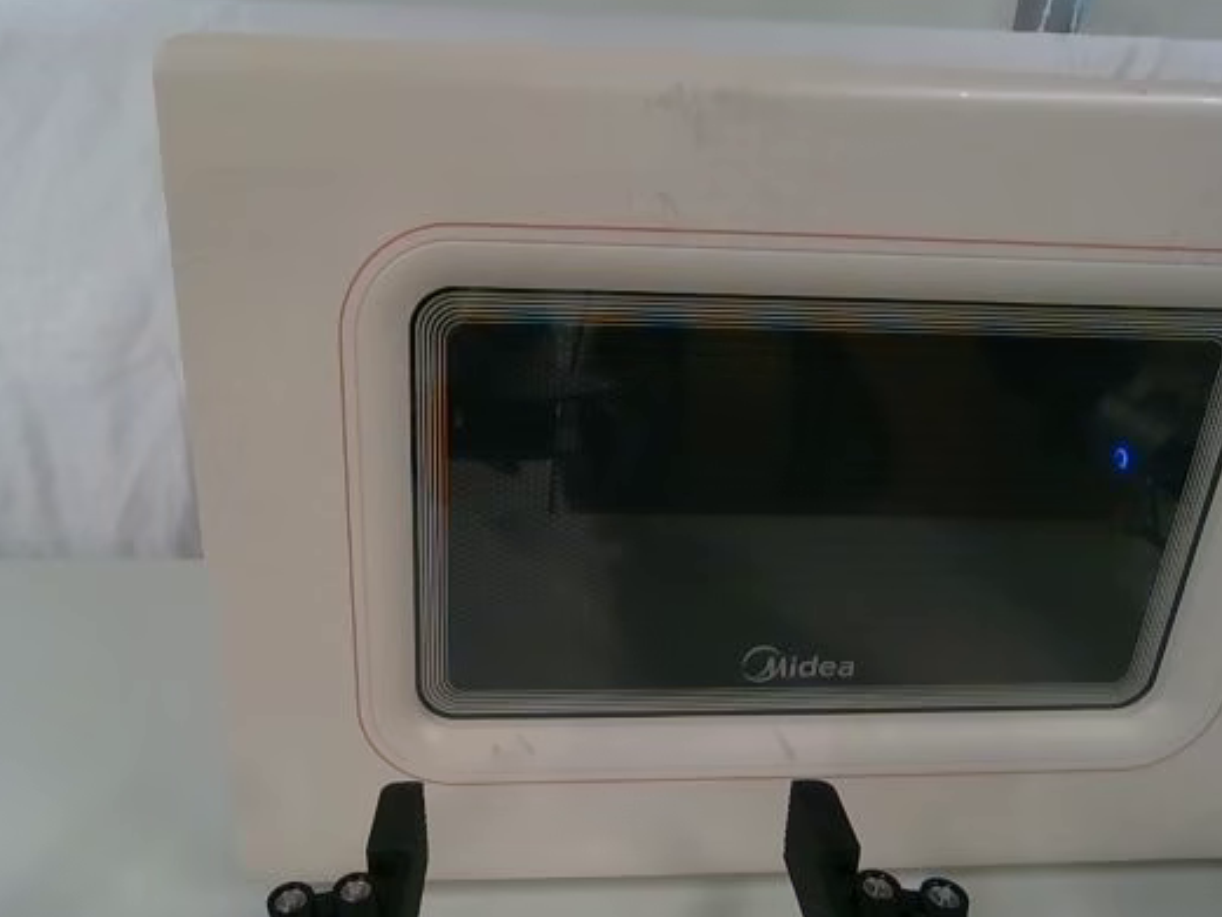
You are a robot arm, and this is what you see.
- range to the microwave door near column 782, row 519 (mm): 256
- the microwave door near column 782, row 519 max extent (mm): 226
